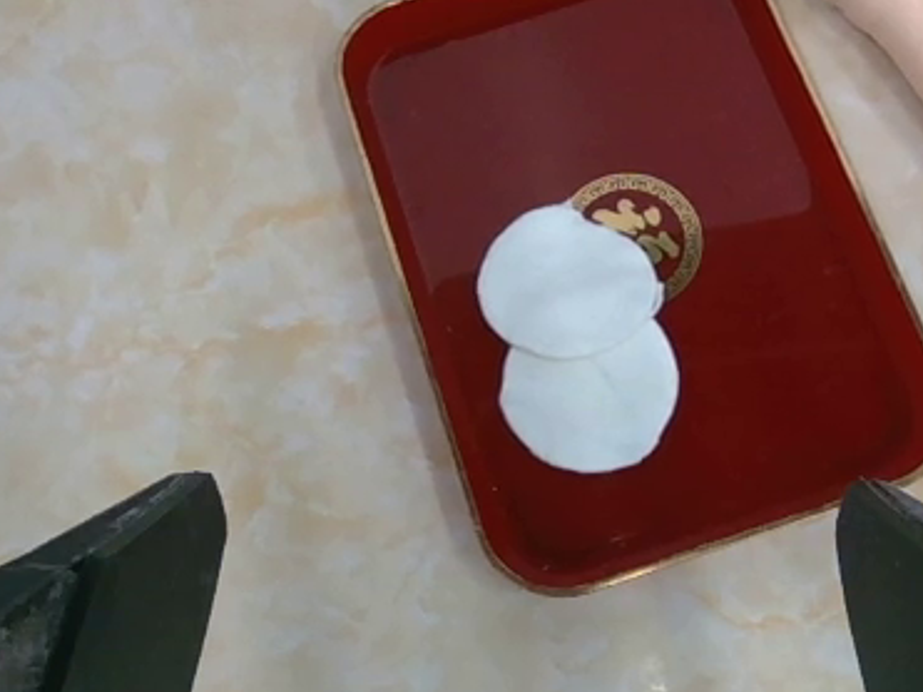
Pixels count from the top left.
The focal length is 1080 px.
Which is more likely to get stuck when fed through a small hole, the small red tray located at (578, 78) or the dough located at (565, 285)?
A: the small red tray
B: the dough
A
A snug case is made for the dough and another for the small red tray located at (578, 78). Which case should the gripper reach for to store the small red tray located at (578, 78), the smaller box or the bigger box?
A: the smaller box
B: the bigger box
B
